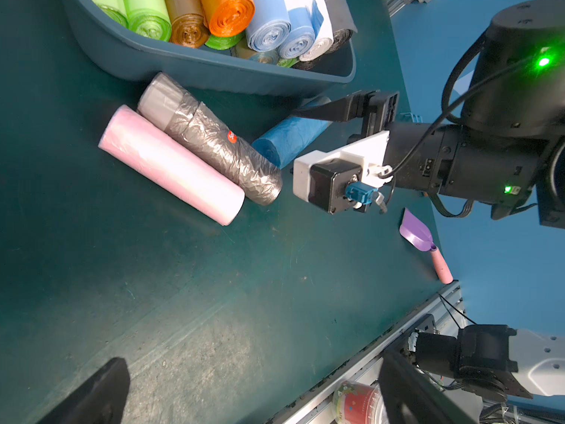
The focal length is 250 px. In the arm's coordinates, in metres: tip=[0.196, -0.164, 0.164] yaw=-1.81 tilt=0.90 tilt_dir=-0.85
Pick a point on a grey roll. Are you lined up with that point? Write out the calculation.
Grey roll: at (220, 147)
Going straight down, the gripper lands at: (148, 316)
Offset right in the image ≈ 0.040 m
Offset up in the image ≈ 0.140 m
Image right, in the arm's axes = (cos(yaw), sin(yaw)) = (cos(-1.81), sin(-1.81)) = (-0.237, -0.972)
Image up, in the arm's axes = (-sin(yaw), cos(yaw)) = (0.972, -0.237)
Move = offset right · image right + offset up · image up = 0.040 · (-0.237, -0.972) + 0.140 · (0.972, -0.237) = (0.127, -0.072) m
Goal = tip + move = (0.196, -0.164) + (0.127, -0.072) = (0.323, -0.236) m
Length of the move = √(0.127² + (-0.072)²) = 0.146 m
Lined up (within 0.02 m)? 0.146 ≥ 0.02, so no
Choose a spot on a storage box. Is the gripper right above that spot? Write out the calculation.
Storage box: at (209, 74)
Going straight down, the gripper lands at: (148, 316)
Offset right in the image ≈ 0.024 m
Offset up in the image ≈ 0.206 m
Image right, in the arm's axes = (cos(yaw), sin(yaw)) = (cos(-1.81), sin(-1.81)) = (-0.237, -0.972)
Image up, in the arm's axes = (-sin(yaw), cos(yaw)) = (0.972, -0.237)
Move = offset right · image right + offset up · image up = 0.024 · (-0.237, -0.972) + 0.206 · (0.972, -0.237) = (0.195, -0.072) m
Goal = tip + move = (0.196, -0.164) + (0.195, -0.072) = (0.391, -0.236) m
Length of the move = √(0.195² + (-0.072)²) = 0.208 m
Lined up (within 0.02 m)? 0.208 ≥ 0.02, so no
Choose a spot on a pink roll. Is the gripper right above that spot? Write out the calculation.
Pink roll: at (170, 163)
Going straight down, the gripper lands at: (148, 316)
Offset right in the image ≈ -0.004 m
Offset up in the image ≈ 0.116 m
Image right, in the arm's axes = (cos(yaw), sin(yaw)) = (cos(-1.81), sin(-1.81)) = (-0.237, -0.972)
Image up, in the arm's axes = (-sin(yaw), cos(yaw)) = (0.972, -0.237)
Move = offset right · image right + offset up · image up = -0.004 · (-0.237, -0.972) + 0.116 · (0.972, -0.237) = (0.114, -0.024) m
Goal = tip + move = (0.196, -0.164) + (0.114, -0.024) = (0.310, -0.188) m
Length of the move = √(0.114² + (-0.024)²) = 0.116 m
Lined up (within 0.02 m)? 0.116 ≥ 0.02, so no
